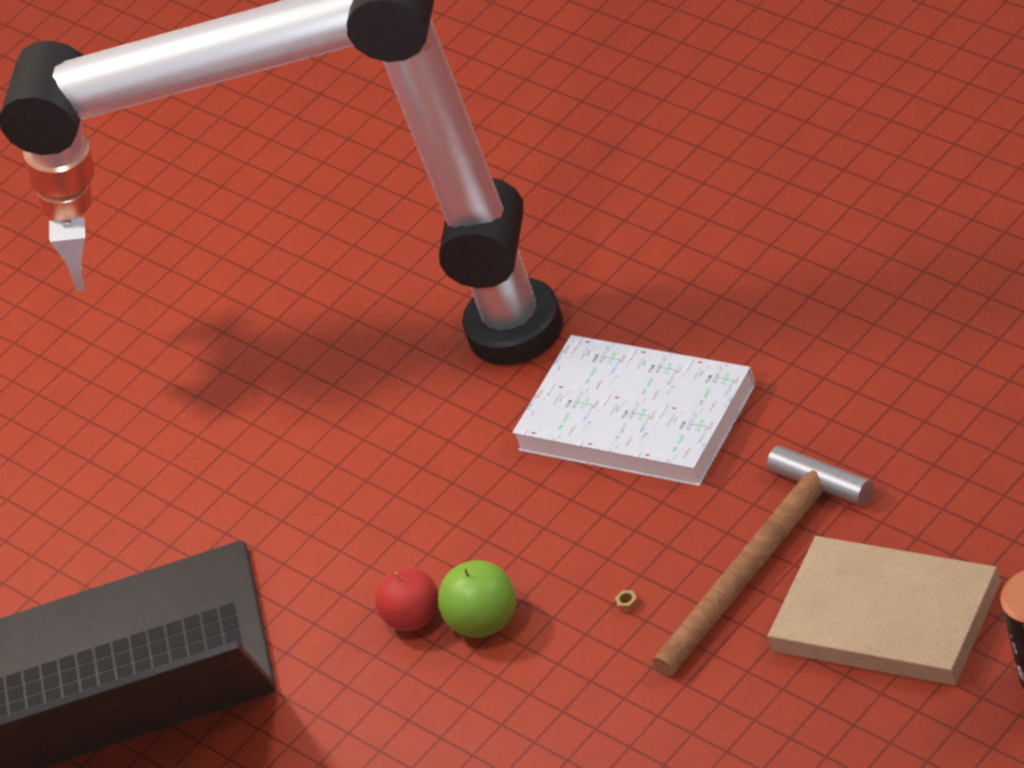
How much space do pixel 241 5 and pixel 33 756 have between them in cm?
117.2

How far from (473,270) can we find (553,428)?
0.184 meters

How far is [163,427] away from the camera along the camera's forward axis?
3936 millimetres

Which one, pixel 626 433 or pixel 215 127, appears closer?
pixel 626 433

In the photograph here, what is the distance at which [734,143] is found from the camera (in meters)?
4.025

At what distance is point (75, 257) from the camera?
382.1cm

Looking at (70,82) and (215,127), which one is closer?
(70,82)

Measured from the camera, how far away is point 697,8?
4.200 meters

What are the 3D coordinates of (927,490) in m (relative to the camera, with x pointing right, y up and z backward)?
(0.407, -0.104, -3.602)

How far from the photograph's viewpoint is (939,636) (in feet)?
11.282

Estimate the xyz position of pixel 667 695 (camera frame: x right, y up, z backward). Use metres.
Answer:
(0.148, -0.297, -3.503)

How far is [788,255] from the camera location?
3.881 meters

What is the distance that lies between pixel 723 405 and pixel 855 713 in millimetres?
415

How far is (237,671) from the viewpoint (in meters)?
3.518

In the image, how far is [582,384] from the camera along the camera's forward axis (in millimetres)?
3784

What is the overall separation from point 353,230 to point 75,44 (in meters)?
0.559
